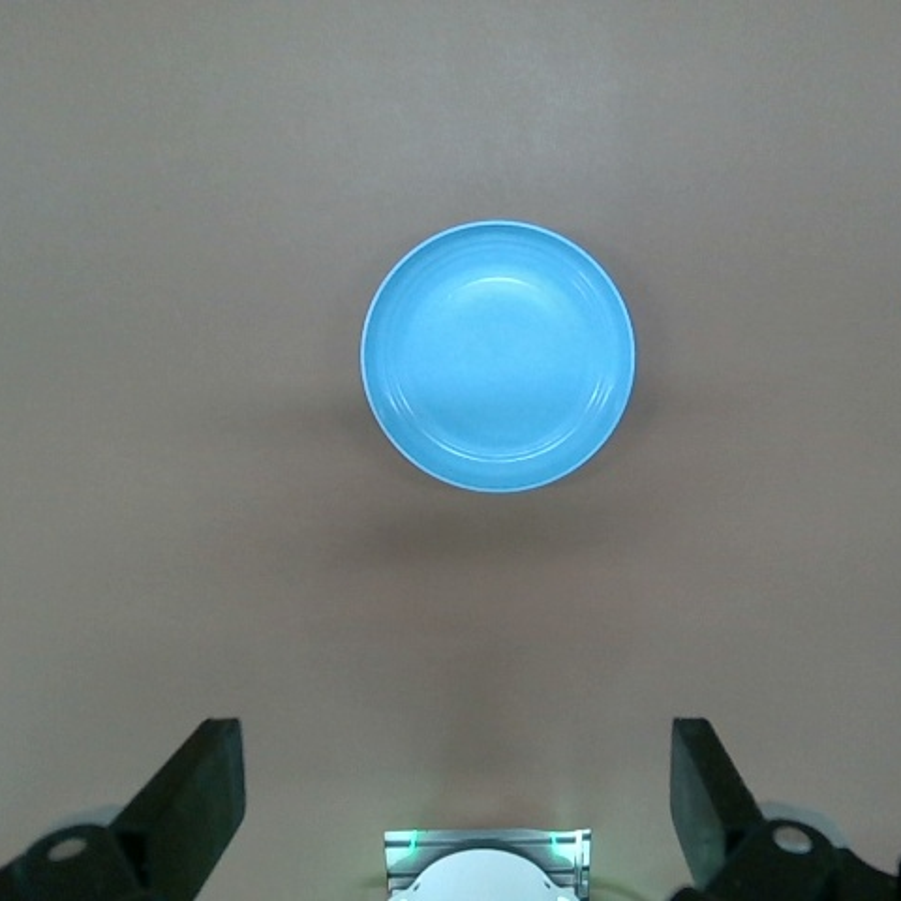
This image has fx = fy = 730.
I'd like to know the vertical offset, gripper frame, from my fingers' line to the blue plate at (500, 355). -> Roughly 105 mm up.
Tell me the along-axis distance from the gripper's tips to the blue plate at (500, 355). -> 386 mm or so.
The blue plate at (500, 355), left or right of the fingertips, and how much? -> Around 6 mm to the right.
